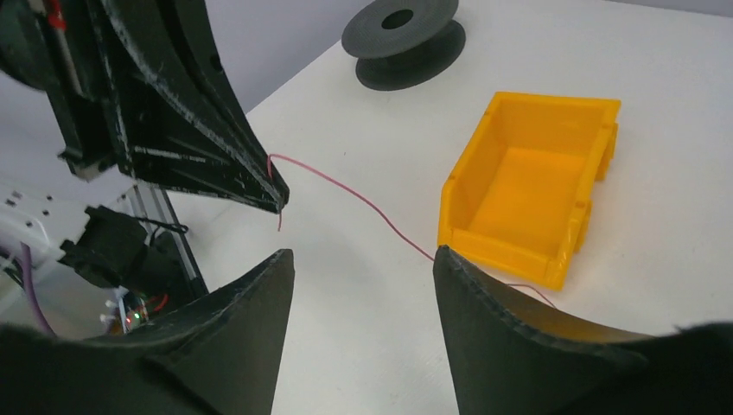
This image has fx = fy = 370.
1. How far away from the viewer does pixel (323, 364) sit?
The range from the camera to pixel (323, 364) is 38.6 cm.
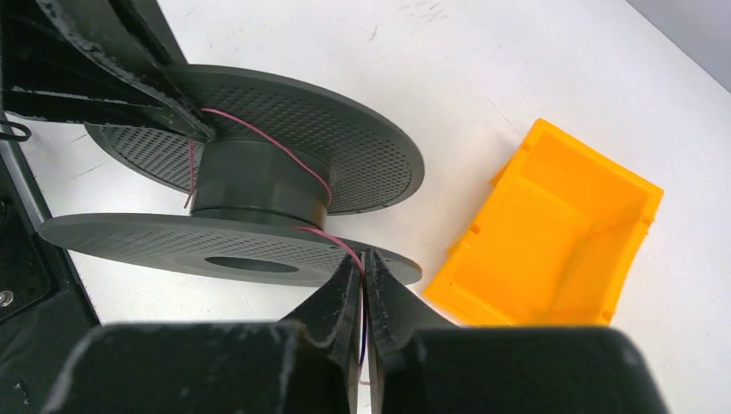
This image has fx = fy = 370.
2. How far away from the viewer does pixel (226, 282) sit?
The range from the camera to pixel (226, 282) is 34.0 cm.
